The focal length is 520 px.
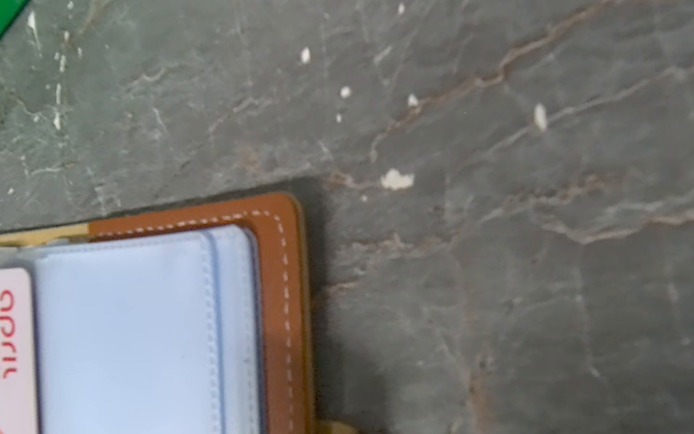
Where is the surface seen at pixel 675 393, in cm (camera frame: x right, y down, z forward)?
(5.1, 2.6, 7.5)

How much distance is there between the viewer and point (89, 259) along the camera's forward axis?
11.4cm

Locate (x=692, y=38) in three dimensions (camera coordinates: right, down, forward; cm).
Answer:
(5.3, -2.5, 8.2)

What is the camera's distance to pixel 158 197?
12.3 cm

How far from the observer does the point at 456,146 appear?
0.312ft

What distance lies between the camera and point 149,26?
0.424 ft

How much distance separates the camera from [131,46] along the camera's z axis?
0.430 ft

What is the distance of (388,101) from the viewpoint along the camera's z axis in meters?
0.10

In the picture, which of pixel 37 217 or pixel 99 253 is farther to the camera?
pixel 37 217

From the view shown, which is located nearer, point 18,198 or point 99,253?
point 99,253

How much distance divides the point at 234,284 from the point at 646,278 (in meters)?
0.07

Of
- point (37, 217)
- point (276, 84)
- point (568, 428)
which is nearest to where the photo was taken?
point (568, 428)

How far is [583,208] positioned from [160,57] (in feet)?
0.32

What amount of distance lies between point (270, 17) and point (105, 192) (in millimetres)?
56

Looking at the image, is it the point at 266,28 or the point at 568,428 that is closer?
the point at 568,428

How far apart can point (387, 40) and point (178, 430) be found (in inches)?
3.20

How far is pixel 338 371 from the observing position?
99 millimetres

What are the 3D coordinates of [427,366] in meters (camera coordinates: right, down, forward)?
(0.015, 0.026, 0.092)

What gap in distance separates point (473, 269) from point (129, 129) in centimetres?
8.7

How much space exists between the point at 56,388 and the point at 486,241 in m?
0.10

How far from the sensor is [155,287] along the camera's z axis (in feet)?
0.34

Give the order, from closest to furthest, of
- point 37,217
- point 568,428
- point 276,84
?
point 568,428 < point 276,84 < point 37,217

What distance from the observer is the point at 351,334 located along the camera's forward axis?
99mm
